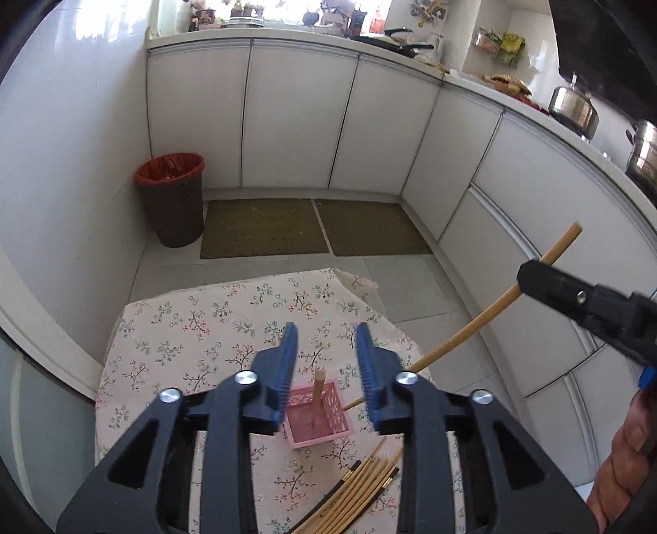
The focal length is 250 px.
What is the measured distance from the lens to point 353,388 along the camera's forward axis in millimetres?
385

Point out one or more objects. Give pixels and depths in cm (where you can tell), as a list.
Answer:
- bamboo chopstick (318, 386)
- small pink holder (325, 427): 32.4 cm
- floral-cloth table (185, 329): 38.9 cm
- brown bin (173, 197): 68.9 cm

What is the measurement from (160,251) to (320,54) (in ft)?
3.096

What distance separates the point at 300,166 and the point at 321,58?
48.3 cm

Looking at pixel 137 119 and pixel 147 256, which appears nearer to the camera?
pixel 137 119

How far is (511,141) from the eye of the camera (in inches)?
23.07

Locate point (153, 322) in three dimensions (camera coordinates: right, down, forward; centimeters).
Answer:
(-32.2, 9.9, 37.9)

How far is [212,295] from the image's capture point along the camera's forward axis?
0.441m

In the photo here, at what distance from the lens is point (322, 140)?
0.958 m

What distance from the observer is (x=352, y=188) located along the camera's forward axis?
1.188 meters

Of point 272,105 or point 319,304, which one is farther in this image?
point 272,105

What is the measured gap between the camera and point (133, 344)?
0.340 metres

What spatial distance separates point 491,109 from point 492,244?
489mm

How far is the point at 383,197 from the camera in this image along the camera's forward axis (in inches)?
50.47

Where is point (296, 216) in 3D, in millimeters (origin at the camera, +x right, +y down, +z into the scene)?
(-141, -232, 1101)

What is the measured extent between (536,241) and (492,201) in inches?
8.90

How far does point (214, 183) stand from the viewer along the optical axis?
0.984m

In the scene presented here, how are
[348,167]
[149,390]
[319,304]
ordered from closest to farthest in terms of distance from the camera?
[149,390]
[319,304]
[348,167]
